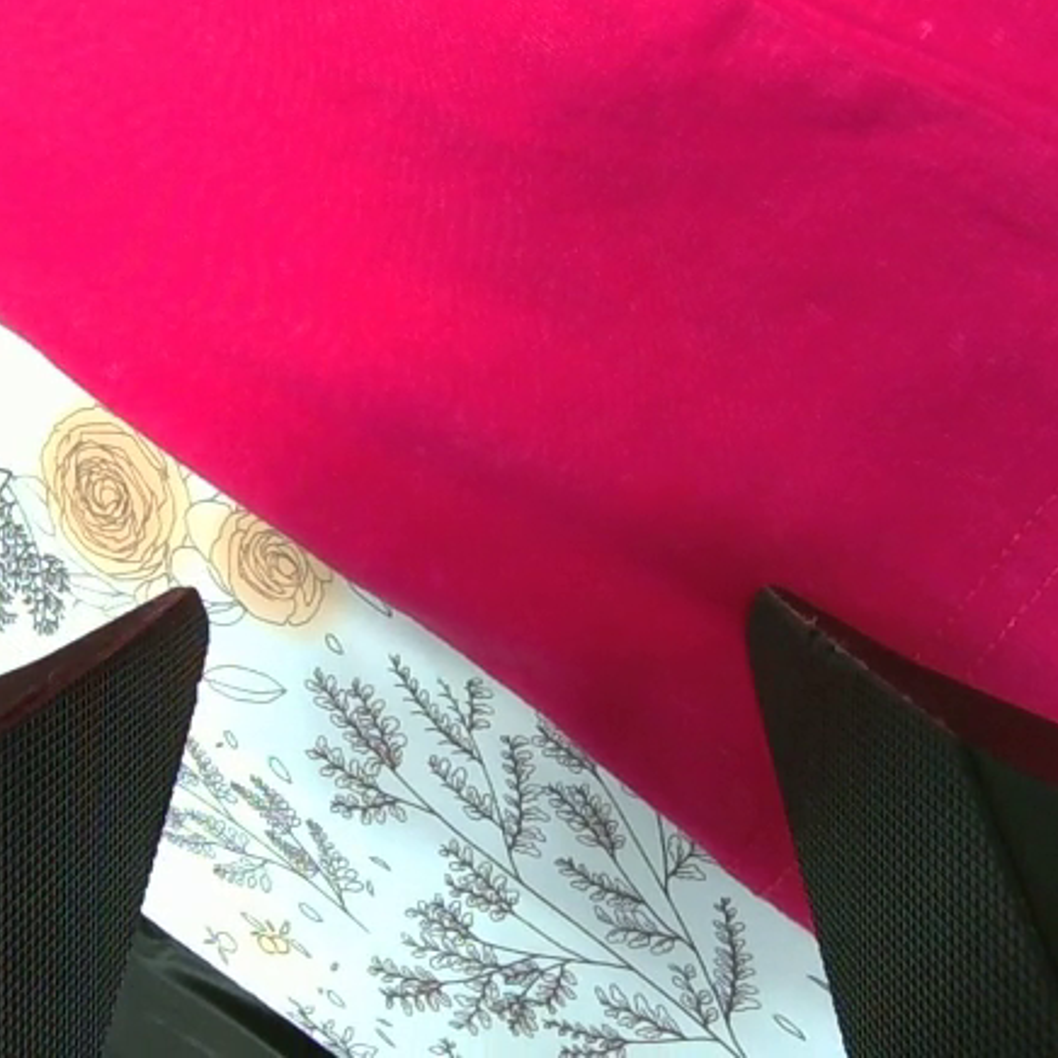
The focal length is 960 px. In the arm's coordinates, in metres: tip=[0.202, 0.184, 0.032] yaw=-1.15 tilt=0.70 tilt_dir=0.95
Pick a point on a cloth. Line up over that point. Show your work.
Cloth: pixel (680, 256)
Going straight down, the gripper lands at: (516, 571)
Offset right in the image ≈ 0.025 m
Offset up in the image ≈ 0.053 m
Image right, in the arm's axes = (cos(yaw), sin(yaw)) = (cos(-1.15), sin(-1.15)) = (0.408, -0.913)
Image up, in the arm's axes = (-sin(yaw), cos(yaw)) = (0.913, 0.408)
Move = offset right * image right + offset up * image up = 0.025 * (0.408, -0.913) + 0.053 * (0.913, 0.408) = (0.059, -0.001) m
Target = tip + move = (0.202, 0.184) + (0.059, -0.001) = (0.261, 0.183) m
Distance to move = sqrt(0.059^2 + (-0.001)^2) = 0.059 m
Lined up before moving (within 0.02 m)? 0.059 >= 0.02, so no
